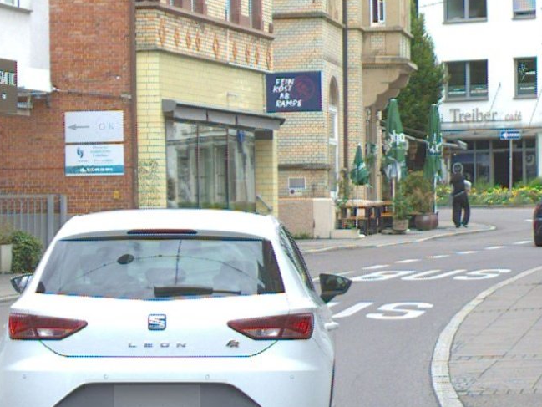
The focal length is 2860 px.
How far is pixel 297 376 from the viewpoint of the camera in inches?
541

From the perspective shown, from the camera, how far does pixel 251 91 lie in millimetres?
61476

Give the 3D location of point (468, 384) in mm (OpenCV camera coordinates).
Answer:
(1567, 1429, 22790)

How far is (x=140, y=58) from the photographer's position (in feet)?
185

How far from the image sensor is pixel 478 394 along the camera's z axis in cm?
2127

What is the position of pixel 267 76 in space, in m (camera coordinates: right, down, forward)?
(-0.07, -2.76, 62.78)

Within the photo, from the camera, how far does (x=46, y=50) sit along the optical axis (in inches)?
1886

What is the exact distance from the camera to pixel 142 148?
56482mm

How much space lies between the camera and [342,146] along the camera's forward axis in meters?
71.9

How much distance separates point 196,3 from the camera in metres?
57.1

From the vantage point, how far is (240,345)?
44.8 ft

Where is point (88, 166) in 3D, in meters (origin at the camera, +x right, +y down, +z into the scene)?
(-3.62, -0.73, 56.78)
